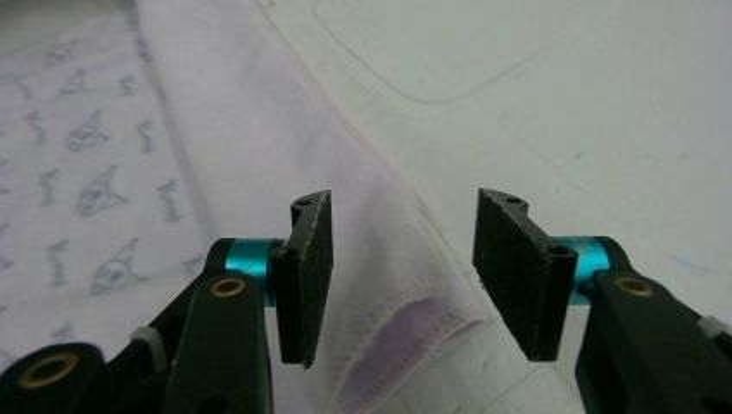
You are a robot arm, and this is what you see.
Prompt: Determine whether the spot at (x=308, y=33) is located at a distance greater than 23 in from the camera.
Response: No

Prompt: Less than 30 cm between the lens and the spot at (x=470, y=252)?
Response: Yes

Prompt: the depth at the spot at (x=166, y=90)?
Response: 22.1 cm

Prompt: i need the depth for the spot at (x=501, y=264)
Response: 8.9 cm

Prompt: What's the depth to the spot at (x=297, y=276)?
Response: 7.1 cm

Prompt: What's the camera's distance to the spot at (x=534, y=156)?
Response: 16.3 cm

